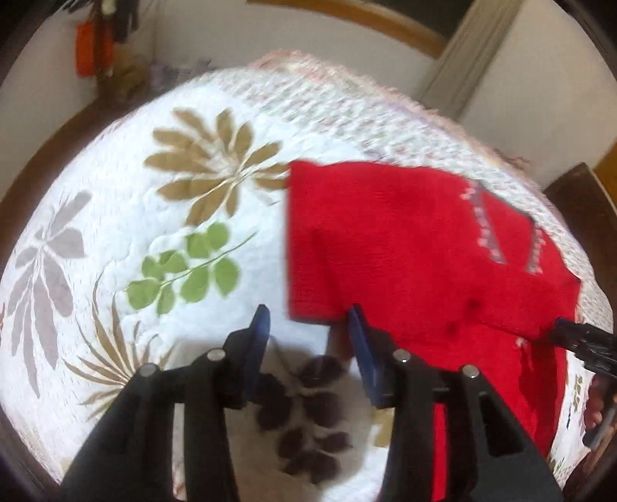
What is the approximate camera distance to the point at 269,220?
0.187 m

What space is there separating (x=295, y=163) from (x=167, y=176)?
0.118 m

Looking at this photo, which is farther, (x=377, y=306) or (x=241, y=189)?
(x=241, y=189)

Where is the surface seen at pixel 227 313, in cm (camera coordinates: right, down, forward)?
(-5.5, 4.0, 14.9)

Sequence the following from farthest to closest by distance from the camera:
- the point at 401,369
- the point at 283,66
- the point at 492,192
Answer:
1. the point at 283,66
2. the point at 492,192
3. the point at 401,369

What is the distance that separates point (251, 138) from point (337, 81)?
908 millimetres

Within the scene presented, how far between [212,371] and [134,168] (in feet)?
0.541

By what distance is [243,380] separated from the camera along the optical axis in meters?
0.071

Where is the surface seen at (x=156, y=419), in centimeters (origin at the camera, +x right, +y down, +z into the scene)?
(-4.8, 5.2, 4.9)

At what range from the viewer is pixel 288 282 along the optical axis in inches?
6.42

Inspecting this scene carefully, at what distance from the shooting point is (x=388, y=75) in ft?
4.135

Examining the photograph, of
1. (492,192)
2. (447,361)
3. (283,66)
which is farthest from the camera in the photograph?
(283,66)

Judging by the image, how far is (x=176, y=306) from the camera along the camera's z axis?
14.4cm

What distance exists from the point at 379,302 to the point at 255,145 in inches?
7.46

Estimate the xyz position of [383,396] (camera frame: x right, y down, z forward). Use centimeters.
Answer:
(2.5, 4.8, 6.7)

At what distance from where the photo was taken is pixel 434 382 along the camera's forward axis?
65mm

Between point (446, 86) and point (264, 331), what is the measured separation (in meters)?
1.810

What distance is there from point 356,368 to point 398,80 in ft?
5.999

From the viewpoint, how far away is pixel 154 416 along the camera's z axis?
1.91 inches

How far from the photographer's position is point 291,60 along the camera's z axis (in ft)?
2.770

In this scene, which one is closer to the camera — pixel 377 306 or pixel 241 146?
pixel 377 306

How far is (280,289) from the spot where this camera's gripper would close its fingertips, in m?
0.037

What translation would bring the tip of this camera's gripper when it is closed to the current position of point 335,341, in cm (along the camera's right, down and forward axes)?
(1.6, 1.9, 0.8)

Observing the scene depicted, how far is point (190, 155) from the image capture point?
17.3cm

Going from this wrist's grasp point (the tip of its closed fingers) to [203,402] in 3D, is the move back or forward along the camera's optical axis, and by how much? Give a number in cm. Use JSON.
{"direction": "back", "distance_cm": 7.5}

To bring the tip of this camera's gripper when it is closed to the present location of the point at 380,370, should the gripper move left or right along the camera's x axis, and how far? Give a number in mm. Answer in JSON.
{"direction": "right", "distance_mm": 25}

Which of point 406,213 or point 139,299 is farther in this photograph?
point 406,213
